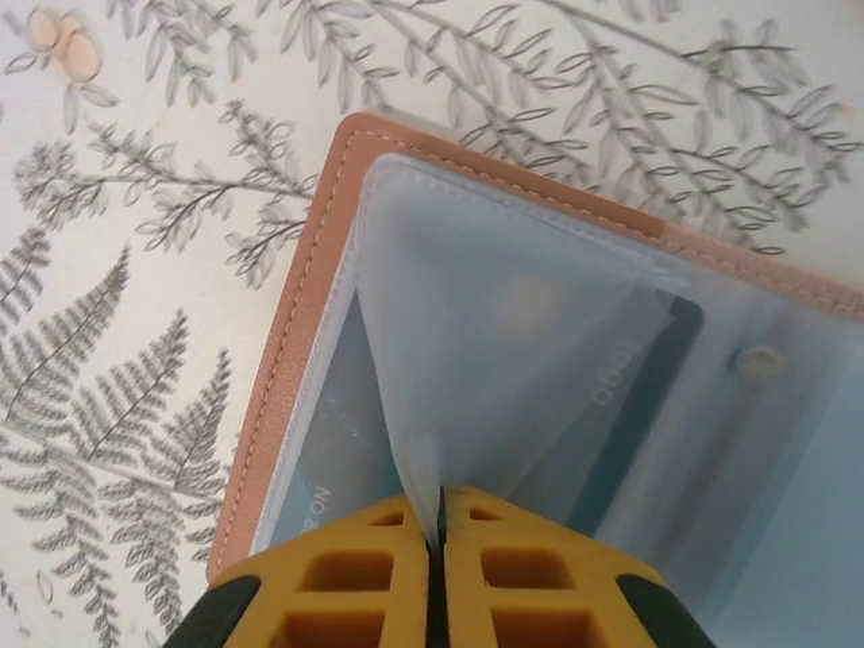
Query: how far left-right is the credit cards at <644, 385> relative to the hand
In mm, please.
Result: Right 36 mm.
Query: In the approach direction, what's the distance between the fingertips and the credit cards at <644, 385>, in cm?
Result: 0.9 cm.
